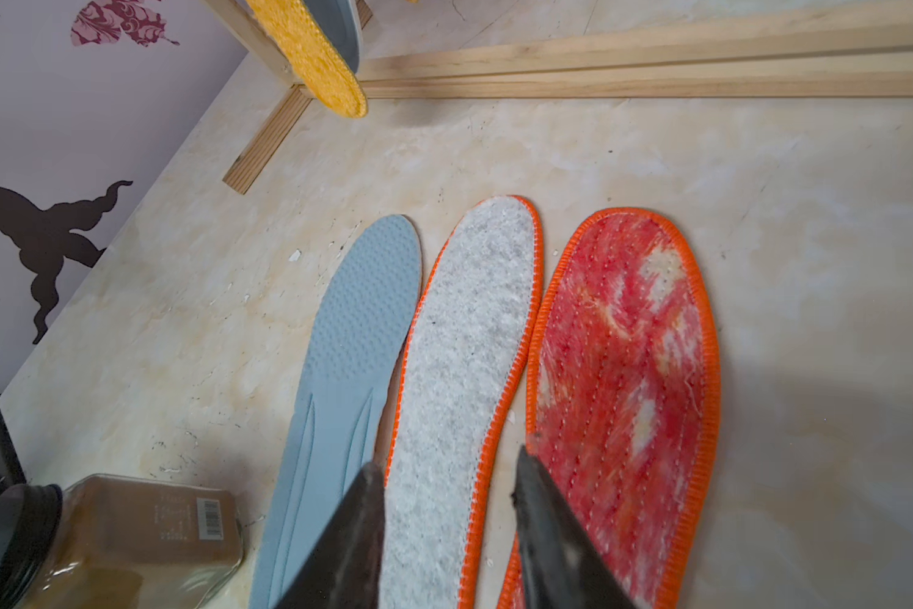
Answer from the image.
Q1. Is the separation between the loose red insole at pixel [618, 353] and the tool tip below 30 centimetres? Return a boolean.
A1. true

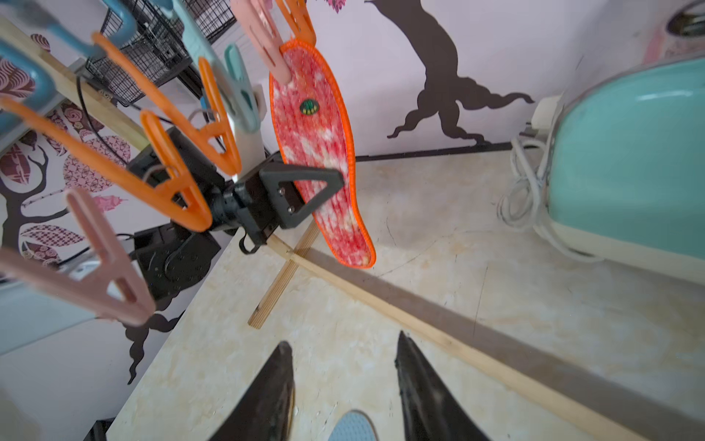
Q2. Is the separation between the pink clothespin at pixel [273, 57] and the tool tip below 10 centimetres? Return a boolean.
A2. false

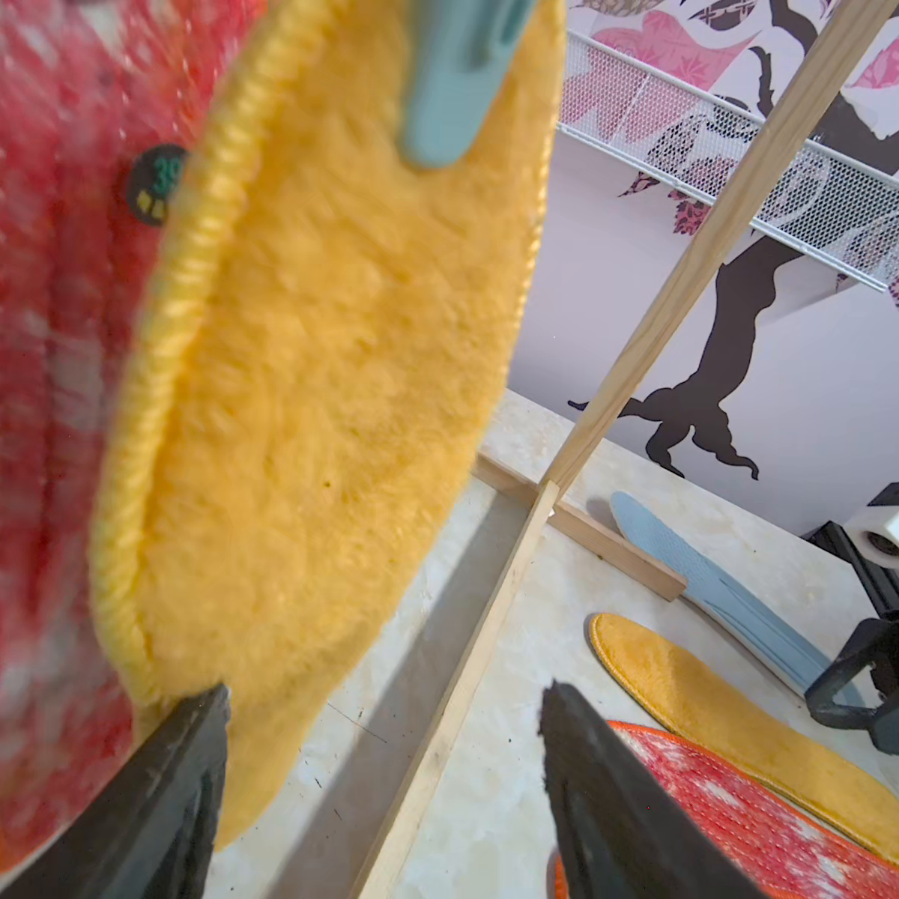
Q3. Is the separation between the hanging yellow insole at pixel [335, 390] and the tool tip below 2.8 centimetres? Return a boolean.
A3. false

